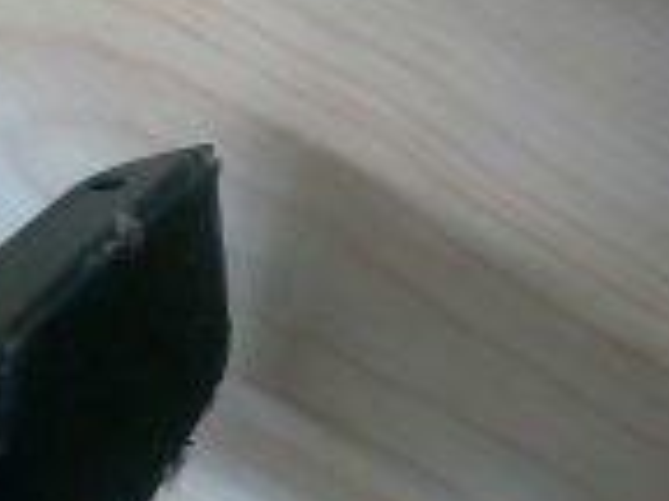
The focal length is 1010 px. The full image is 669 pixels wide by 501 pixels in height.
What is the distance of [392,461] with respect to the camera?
0.11 m

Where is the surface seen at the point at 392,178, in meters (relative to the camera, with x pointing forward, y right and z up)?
(0.110, 0.007, 0.008)

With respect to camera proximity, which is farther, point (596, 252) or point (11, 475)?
point (596, 252)

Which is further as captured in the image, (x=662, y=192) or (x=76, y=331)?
(x=662, y=192)

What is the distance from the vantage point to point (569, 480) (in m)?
0.11

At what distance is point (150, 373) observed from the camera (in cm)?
8.3

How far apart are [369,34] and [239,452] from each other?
47mm

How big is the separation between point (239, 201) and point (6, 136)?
1.05 inches

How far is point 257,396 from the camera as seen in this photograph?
0.373 feet

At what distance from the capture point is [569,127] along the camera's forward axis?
0.11 meters

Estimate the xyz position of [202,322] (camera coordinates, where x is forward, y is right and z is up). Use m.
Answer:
(0.092, -0.011, -0.006)

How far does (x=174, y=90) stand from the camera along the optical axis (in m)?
0.12

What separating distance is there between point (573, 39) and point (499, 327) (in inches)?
1.27

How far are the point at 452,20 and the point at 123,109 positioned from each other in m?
0.04

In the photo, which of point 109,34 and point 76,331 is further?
point 109,34

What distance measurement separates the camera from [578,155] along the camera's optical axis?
0.349ft

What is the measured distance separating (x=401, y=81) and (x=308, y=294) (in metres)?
0.03

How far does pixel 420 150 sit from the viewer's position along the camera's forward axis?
11.0cm

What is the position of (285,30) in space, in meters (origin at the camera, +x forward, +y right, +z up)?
(0.113, -0.005, 0.024)

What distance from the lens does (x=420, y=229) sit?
0.361ft
